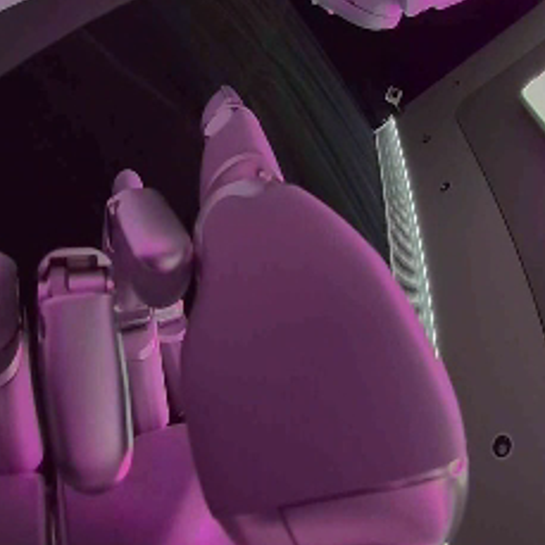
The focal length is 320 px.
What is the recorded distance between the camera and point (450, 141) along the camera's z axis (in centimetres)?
229.0

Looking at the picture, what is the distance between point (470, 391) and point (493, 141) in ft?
4.705

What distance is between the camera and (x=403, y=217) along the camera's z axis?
7.588 feet

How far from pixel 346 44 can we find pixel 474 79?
46.54 inches

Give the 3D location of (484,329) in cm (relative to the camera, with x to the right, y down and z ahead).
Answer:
(114.3, 26.2, 155.3)

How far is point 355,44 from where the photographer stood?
8.387 ft

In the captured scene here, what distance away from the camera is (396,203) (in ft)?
7.978

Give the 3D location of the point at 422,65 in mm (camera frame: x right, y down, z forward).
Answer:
(1454, -1491, 2612)

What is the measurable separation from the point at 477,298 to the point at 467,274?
0.476 ft

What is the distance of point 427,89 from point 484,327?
2022 millimetres

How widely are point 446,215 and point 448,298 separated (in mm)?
525

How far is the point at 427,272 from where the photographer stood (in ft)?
6.468

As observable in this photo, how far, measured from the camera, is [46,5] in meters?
0.241

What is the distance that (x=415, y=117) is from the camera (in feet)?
8.870

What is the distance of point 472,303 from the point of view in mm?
1664

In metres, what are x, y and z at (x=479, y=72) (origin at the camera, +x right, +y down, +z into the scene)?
(1.883, -1.332, 2.333)

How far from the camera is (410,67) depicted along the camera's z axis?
8.644 feet
